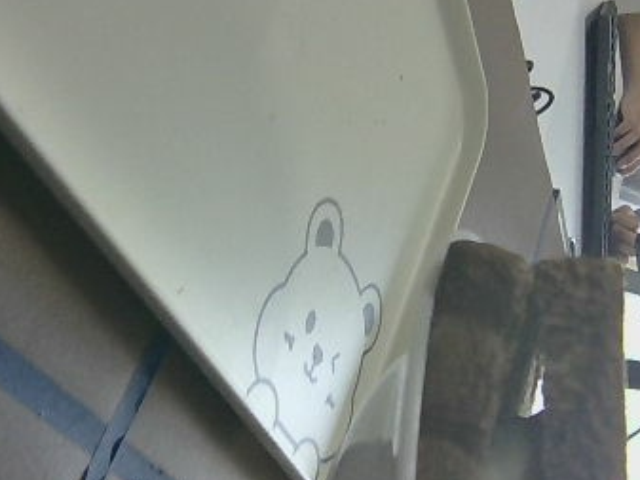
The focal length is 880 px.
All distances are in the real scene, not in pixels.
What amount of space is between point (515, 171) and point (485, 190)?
0.237ft

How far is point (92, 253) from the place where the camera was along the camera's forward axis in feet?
0.84

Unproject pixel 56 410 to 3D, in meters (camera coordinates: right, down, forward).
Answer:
(-0.074, 0.048, 0.250)

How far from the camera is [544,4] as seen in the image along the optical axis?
1.02 m

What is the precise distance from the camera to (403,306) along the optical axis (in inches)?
18.49

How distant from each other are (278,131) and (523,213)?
0.38 m

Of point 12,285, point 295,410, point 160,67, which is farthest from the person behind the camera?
point 295,410

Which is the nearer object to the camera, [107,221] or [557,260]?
[557,260]

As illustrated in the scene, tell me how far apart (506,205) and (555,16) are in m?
0.54

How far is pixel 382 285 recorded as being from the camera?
44.5cm

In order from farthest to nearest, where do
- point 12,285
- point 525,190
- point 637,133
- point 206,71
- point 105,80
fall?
1. point 637,133
2. point 525,190
3. point 206,71
4. point 105,80
5. point 12,285

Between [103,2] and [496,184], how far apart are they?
1.320ft

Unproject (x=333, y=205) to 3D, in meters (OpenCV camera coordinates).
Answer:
(0.006, -0.015, 0.388)

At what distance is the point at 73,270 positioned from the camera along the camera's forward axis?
0.25 metres

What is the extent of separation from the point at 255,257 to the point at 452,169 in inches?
8.59

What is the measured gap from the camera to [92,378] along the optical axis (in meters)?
0.26

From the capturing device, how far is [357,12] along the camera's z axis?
1.277ft

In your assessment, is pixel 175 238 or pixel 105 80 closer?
pixel 105 80

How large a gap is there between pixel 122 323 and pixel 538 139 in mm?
492

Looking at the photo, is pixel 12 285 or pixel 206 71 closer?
pixel 12 285

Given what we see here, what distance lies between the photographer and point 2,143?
0.22 metres

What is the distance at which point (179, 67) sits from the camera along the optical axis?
0.927 ft

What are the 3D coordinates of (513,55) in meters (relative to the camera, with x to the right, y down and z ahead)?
(0.135, -0.128, 0.614)
